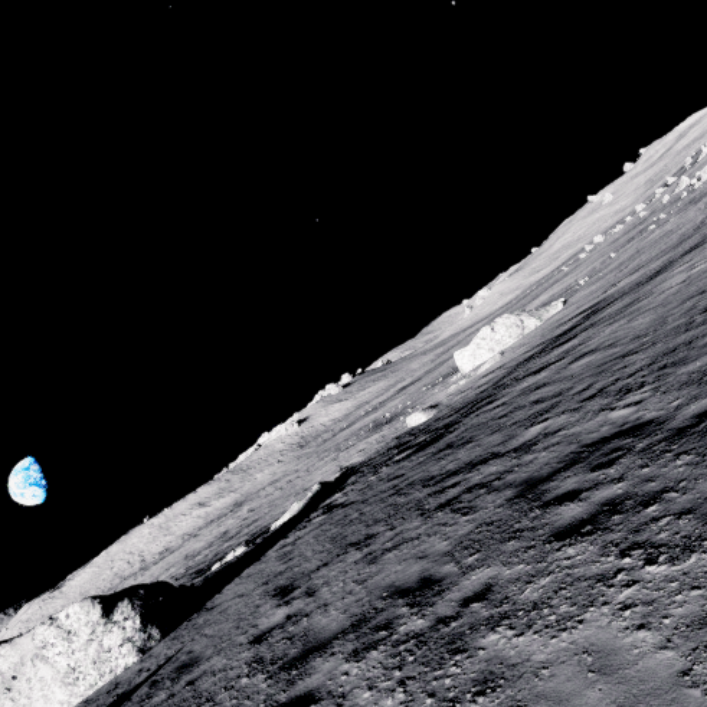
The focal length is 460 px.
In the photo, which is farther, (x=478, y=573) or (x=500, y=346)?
(x=500, y=346)

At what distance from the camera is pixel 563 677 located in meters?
3.27

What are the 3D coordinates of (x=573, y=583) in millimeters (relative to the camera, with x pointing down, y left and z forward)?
(2185, -2087, 4227)

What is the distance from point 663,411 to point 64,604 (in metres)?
89.8

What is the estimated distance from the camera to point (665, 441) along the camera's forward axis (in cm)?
601

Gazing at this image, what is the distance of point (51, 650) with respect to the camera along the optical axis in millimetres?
11799

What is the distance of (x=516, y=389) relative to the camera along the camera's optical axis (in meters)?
16.9

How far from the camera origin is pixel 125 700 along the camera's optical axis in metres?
9.26

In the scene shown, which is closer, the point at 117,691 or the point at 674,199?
the point at 117,691

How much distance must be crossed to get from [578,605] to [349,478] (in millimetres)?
20214

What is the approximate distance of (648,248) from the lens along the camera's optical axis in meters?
32.4

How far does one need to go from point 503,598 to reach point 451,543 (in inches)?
89.7

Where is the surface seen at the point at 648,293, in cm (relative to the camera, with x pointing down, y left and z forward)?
(-239, -1196, 1826)

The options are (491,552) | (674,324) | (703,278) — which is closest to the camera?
(491,552)

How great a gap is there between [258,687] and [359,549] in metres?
3.79

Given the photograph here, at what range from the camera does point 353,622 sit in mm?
6304

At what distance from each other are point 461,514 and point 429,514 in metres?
1.22

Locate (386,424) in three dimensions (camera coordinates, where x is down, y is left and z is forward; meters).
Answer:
(6.04, -2.87, 38.51)

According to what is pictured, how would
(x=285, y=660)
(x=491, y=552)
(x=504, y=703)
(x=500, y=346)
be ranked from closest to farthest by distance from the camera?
1. (x=504, y=703)
2. (x=491, y=552)
3. (x=285, y=660)
4. (x=500, y=346)

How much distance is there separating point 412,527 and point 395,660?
4162mm

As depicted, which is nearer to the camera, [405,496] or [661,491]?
[661,491]

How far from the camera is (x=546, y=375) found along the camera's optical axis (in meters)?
16.0

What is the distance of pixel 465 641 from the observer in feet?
14.4
